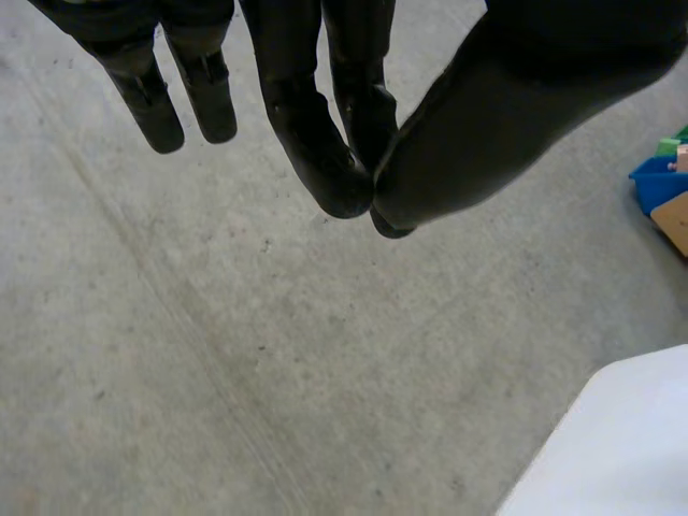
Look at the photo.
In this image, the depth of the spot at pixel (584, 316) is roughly 0.946m.
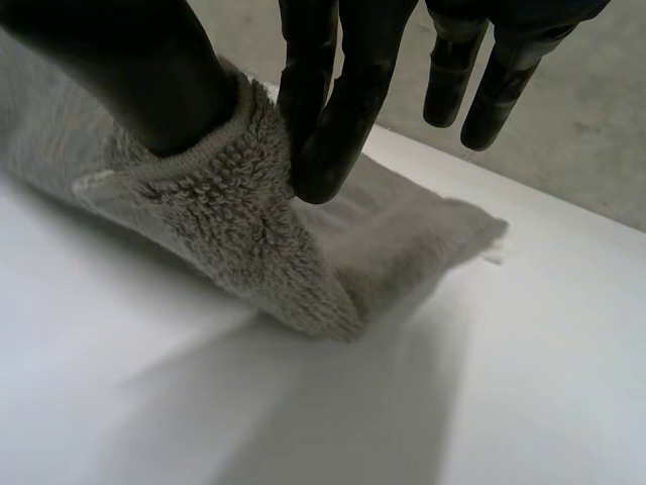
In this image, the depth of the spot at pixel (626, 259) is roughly 0.438m.
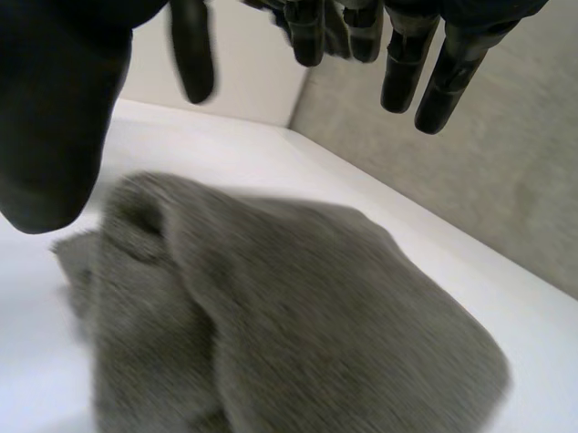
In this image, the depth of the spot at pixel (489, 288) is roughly 0.490m.
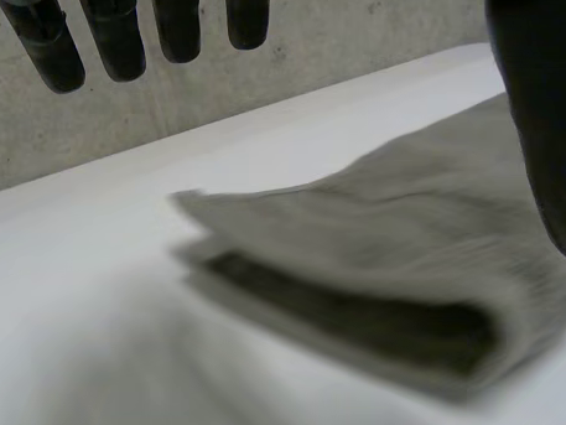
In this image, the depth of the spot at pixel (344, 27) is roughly 0.816m.
